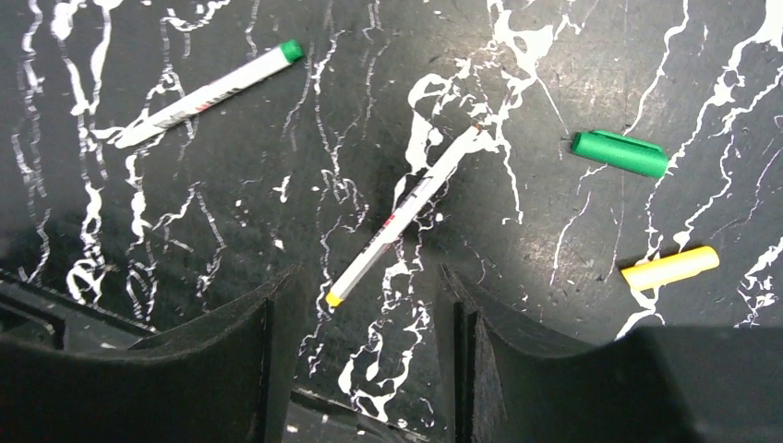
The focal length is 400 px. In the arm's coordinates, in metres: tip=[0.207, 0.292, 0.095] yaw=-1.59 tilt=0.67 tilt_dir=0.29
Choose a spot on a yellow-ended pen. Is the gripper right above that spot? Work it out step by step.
Yellow-ended pen: pixel (402, 217)
Spot straight below the gripper: (404, 226)
Offset right in the picture ≈ -0.001 m
Offset up in the picture ≈ 0.006 m
Picture right, in the arm's axes = (cos(yaw), sin(yaw)) = (cos(-1.59), sin(-1.59)) = (-0.019, -1.000)
Picture up, in the arm's axes = (-sin(yaw), cos(yaw)) = (1.000, -0.019)
Move = offset right · picture right + offset up · picture up = -0.001 · (-0.019, -1.000) + 0.006 · (1.000, -0.019) = (0.006, 0.001) m
Target = tip + move = (0.207, 0.292) + (0.006, 0.001) = (0.213, 0.293) m
Length of the move = √(0.006² + 0.001²) = 0.006 m
Lined up (within 0.02 m)? 0.006 < 0.02, so yes
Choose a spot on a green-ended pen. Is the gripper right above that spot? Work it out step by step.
Green-ended pen: pixel (208, 92)
Spot straight below the gripper: (404, 226)
Offset right in the picture ≈ -0.108 m
Offset up in the picture ≈ 0.070 m
Picture right, in the arm's axes = (cos(yaw), sin(yaw)) = (cos(-1.59), sin(-1.59)) = (-0.019, -1.000)
Picture up, in the arm's axes = (-sin(yaw), cos(yaw)) = (1.000, -0.019)
Move = offset right · picture right + offset up · picture up = -0.108 · (-0.019, -1.000) + 0.070 · (1.000, -0.019) = (0.072, 0.107) m
Target = tip + move = (0.207, 0.292) + (0.072, 0.107) = (0.279, 0.399) m
Length of the move = √(0.072² + 0.107²) = 0.129 m
Lined up (within 0.02 m)? 0.129 ≥ 0.02, so no
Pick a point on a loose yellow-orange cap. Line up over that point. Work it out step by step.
Loose yellow-orange cap: pixel (668, 268)
Spot straight below the gripper: (404, 226)
Offset right in the picture ≈ 0.133 m
Offset up in the picture ≈ -0.014 m
Picture right, in the arm's axes = (cos(yaw), sin(yaw)) = (cos(-1.59), sin(-1.59)) = (-0.019, -1.000)
Picture up, in the arm's axes = (-sin(yaw), cos(yaw)) = (1.000, -0.019)
Move = offset right · picture right + offset up · picture up = 0.133 · (-0.019, -1.000) + (-0.014) · (1.000, -0.019) = (-0.017, -0.133) m
Target = tip + move = (0.207, 0.292) + (-0.017, -0.133) = (0.190, 0.159) m
Length of the move = √((-0.017)² + (-0.133)²) = 0.134 m
Lined up before moving (within 0.02 m)? 0.134 ≥ 0.02, so no
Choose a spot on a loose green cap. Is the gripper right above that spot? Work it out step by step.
Loose green cap: pixel (620, 152)
Spot straight below the gripper: (404, 226)
Offset right in the picture ≈ 0.101 m
Offset up in the picture ≈ 0.042 m
Picture right, in the arm's axes = (cos(yaw), sin(yaw)) = (cos(-1.59), sin(-1.59)) = (-0.019, -1.000)
Picture up, in the arm's axes = (-sin(yaw), cos(yaw)) = (1.000, -0.019)
Move = offset right · picture right + offset up · picture up = 0.101 · (-0.019, -1.000) + 0.042 · (1.000, -0.019) = (0.040, -0.102) m
Target = tip + move = (0.207, 0.292) + (0.040, -0.102) = (0.247, 0.190) m
Length of the move = √(0.040² + (-0.102)²) = 0.110 m
Lined up (within 0.02 m)? 0.110 ≥ 0.02, so no
